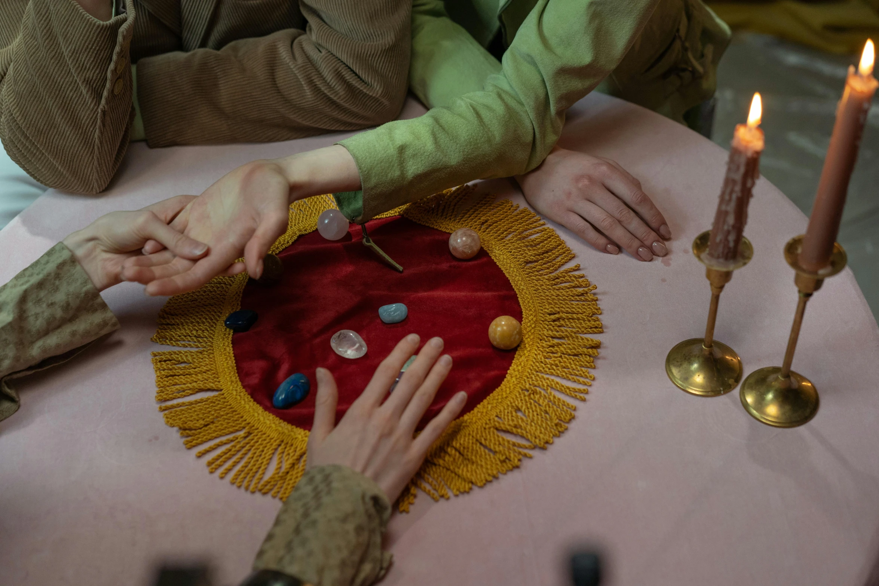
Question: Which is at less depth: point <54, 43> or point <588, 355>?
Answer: point <588, 355>

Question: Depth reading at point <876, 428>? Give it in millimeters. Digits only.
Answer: 791

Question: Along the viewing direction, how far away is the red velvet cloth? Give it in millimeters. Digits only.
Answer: 915

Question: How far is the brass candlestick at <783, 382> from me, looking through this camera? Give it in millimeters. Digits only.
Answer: 814

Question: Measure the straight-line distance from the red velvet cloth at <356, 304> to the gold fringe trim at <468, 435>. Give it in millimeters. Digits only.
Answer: 176

